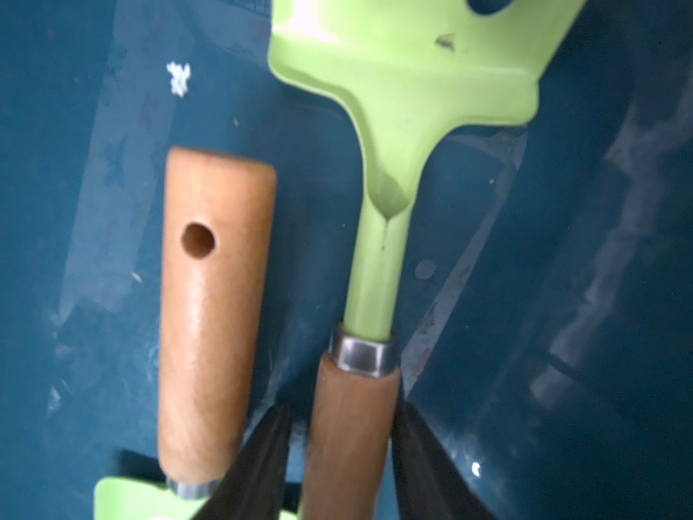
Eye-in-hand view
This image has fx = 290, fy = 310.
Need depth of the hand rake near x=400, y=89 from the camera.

7.4 centimetres

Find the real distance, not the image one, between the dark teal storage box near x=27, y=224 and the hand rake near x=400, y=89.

11.2 centimetres

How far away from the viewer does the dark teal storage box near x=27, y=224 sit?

8.1 centimetres

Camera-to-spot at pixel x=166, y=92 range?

7.6 centimetres

